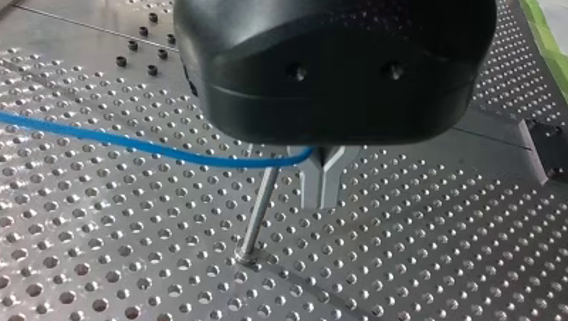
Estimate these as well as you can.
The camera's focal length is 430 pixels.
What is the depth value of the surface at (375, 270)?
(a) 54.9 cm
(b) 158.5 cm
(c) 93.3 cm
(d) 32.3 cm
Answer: d
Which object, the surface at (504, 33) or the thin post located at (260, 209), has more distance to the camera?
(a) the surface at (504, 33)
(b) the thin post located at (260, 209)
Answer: a
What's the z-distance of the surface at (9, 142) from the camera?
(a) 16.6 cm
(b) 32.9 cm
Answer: b
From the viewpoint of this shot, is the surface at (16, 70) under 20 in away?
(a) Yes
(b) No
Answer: a
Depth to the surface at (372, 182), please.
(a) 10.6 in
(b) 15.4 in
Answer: b
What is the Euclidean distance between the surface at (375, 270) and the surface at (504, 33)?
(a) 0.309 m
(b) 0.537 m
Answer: b
